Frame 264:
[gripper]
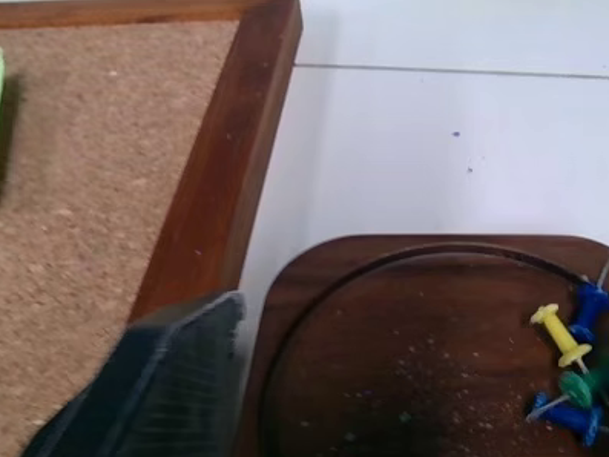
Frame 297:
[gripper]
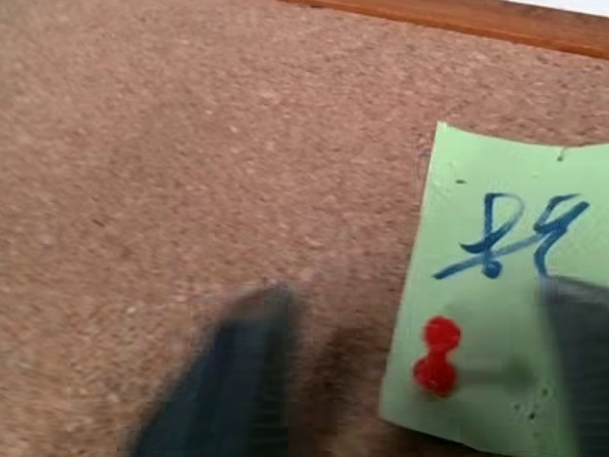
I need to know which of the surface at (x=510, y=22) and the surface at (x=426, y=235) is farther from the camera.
The surface at (x=510, y=22) is the farther one.
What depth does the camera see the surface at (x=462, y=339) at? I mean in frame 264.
Depth: 136 mm.
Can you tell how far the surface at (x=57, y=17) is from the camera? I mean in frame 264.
I'd say 243 mm.
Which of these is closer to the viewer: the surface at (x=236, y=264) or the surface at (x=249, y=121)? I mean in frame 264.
Should be the surface at (x=236, y=264).
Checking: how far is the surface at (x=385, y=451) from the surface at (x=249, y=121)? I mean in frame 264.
Roughly 106 mm in a straight line.
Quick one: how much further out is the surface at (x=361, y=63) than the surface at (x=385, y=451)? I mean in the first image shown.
Close to 112 mm.
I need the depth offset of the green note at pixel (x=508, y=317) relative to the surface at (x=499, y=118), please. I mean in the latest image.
Something like -43 mm.
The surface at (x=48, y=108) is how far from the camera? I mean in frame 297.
Approximately 183 mm.
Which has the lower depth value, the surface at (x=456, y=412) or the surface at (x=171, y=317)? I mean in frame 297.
The surface at (x=456, y=412) is closest.
